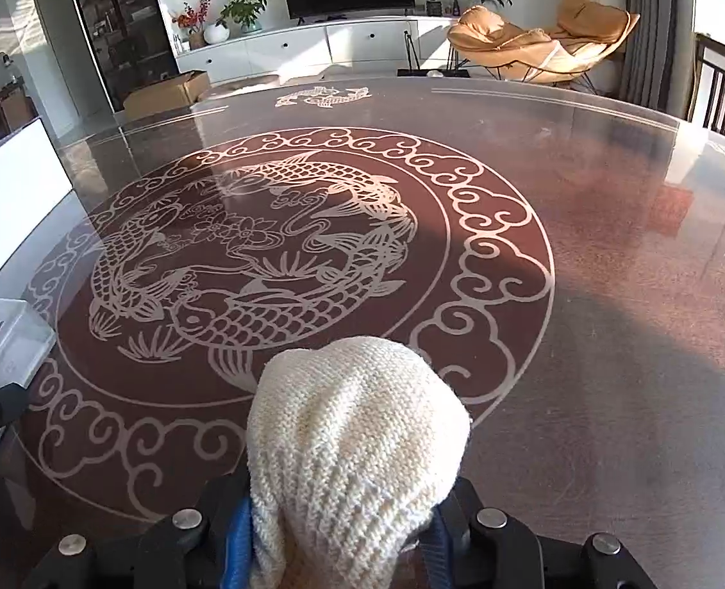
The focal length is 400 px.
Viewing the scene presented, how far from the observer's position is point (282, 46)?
7.495 feet

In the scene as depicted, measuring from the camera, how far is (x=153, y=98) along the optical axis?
229.1 centimetres

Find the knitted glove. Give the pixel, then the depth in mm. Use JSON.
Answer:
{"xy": [352, 447], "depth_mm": 83}

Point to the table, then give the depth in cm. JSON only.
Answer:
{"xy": [617, 300], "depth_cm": 16.7}

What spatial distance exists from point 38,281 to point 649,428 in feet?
1.266

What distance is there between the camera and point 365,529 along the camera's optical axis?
0.075m

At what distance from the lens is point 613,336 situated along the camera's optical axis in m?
0.152

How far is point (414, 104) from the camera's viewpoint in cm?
37.1

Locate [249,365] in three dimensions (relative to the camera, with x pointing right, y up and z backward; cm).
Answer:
(-4.7, -2.9, -15.8)

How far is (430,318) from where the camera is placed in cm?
16.7

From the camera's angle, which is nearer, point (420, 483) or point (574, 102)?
point (420, 483)

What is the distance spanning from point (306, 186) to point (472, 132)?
0.157m

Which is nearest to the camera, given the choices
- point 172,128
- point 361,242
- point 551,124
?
point 361,242

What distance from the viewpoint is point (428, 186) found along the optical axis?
0.247 m

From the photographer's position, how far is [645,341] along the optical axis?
0.148 metres

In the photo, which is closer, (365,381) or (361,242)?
(365,381)

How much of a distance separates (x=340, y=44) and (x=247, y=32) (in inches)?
27.37

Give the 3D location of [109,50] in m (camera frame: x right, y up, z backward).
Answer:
(-2.008, 2.129, -2.318)

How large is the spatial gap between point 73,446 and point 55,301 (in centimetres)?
12.7
